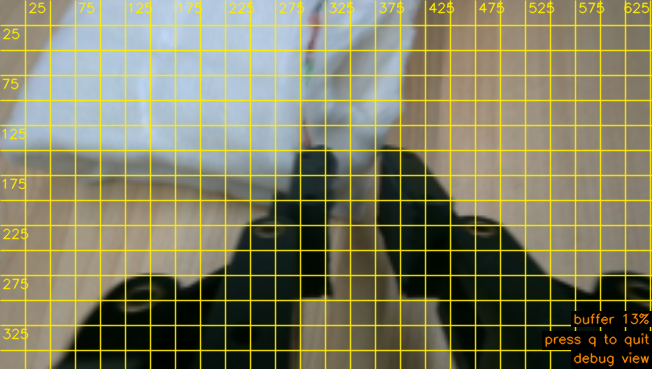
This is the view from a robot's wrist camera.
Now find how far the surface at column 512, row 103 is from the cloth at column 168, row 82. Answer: Approx. 13.2 cm
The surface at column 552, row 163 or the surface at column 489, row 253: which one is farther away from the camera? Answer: The surface at column 552, row 163
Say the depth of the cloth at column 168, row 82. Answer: Approx. 12.7 cm
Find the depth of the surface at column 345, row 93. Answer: Approx. 10.5 cm
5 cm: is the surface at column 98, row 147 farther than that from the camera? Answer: Yes
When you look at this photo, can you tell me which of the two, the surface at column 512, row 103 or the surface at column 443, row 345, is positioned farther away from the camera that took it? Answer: The surface at column 512, row 103
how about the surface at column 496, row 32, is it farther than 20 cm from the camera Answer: No
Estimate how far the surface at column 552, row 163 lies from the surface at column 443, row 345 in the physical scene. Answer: Approx. 7.7 cm
